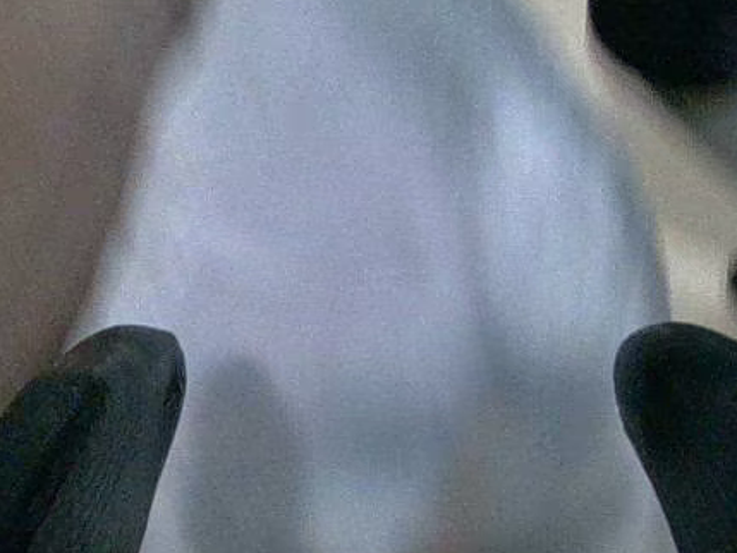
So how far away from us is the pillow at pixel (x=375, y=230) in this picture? 17.4 cm
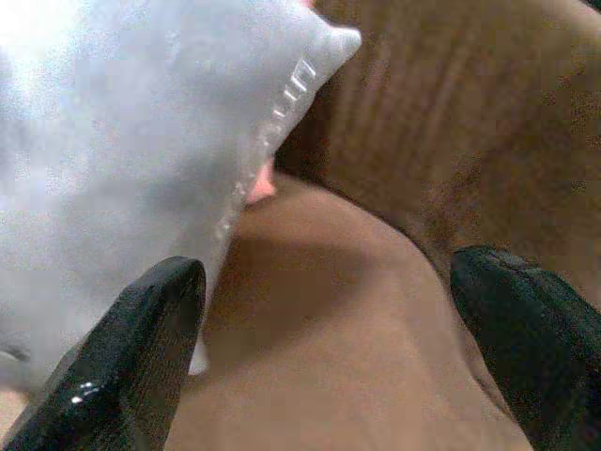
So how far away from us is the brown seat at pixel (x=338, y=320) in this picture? 48.6 cm
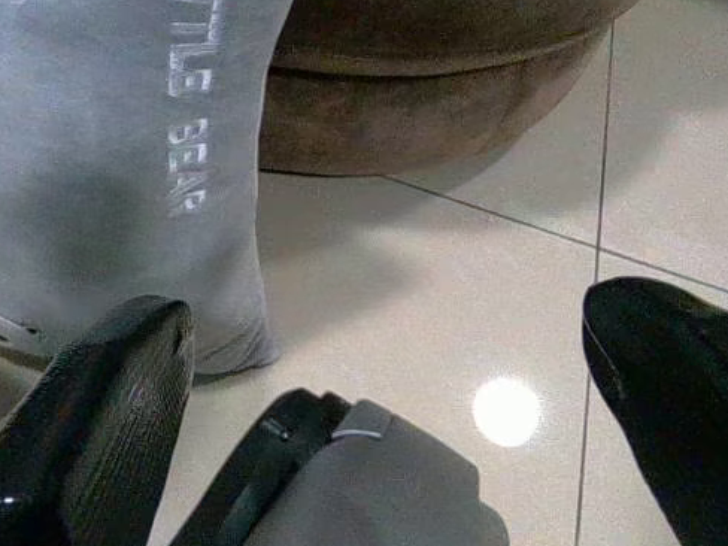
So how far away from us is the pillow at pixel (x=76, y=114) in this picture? 28.0 cm
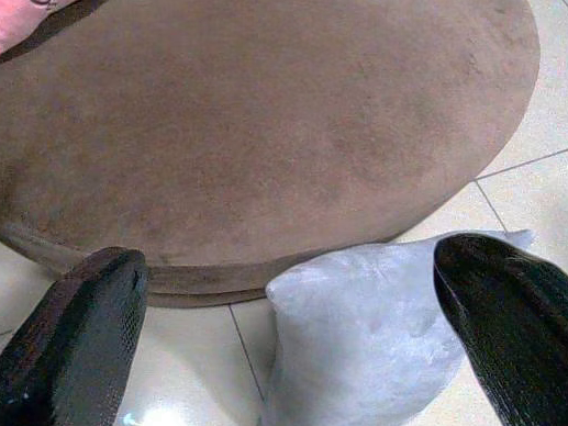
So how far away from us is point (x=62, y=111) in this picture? 41.7 cm
